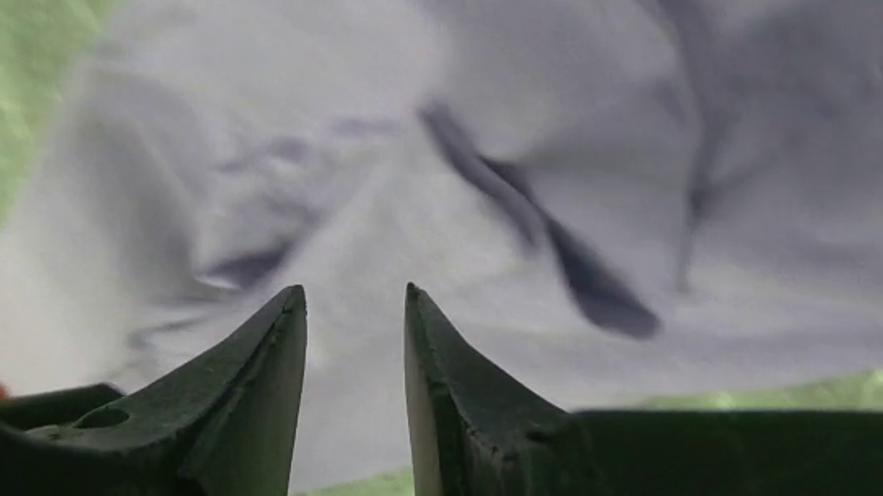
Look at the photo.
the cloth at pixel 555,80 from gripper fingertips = 82 millimetres.
